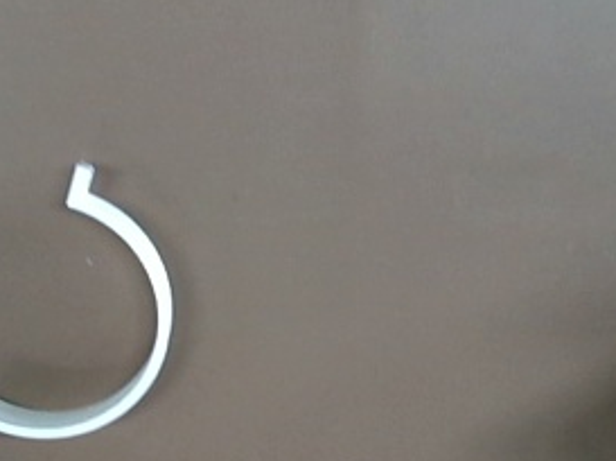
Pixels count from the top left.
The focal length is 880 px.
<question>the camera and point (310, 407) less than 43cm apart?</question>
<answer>No</answer>
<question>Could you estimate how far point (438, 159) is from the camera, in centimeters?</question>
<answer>Approx. 55.8cm</answer>
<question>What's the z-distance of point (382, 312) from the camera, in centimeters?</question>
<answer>Approx. 57.3cm</answer>
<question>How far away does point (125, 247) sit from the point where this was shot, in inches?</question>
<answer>Approx. 21.6in</answer>
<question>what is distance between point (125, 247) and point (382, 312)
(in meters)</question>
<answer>Approx. 0.171m</answer>
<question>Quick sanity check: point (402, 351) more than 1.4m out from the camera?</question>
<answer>No</answer>
